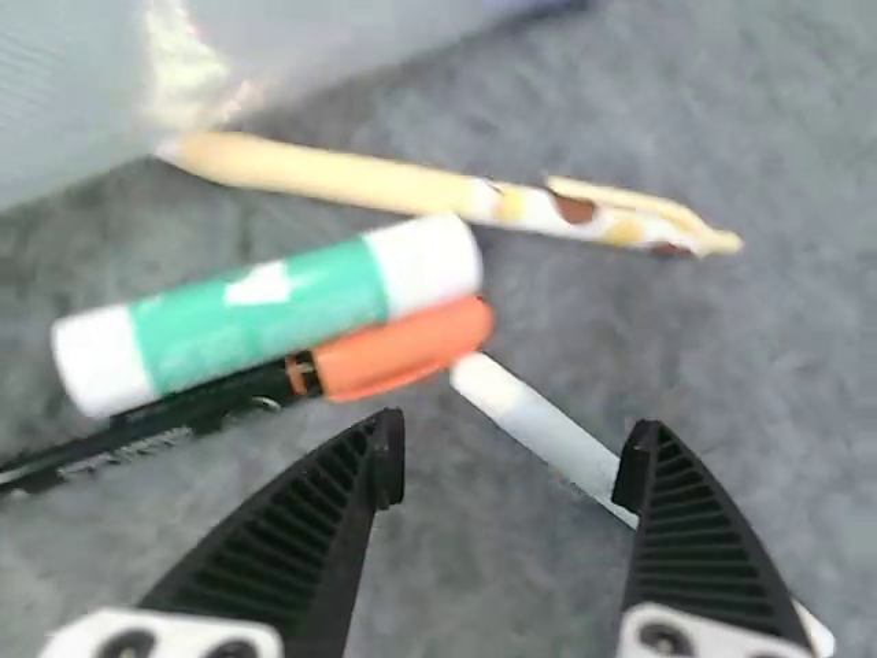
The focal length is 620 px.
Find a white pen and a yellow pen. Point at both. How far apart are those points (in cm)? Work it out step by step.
White pen: at (548, 439), depth ≈ 16.1 cm
Yellow pen: at (439, 193), depth ≈ 14.9 cm
Offset in the image plane ≈ 6.8 cm
Depth offset = 16.1 - 14.9 = 1.2 cm
Distance = √(offset in the image plane² + depth offset²) = √(6.8² + 1.2²) = 6.9 cm
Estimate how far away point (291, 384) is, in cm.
13.4
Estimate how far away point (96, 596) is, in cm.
13.1
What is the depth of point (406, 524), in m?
0.151
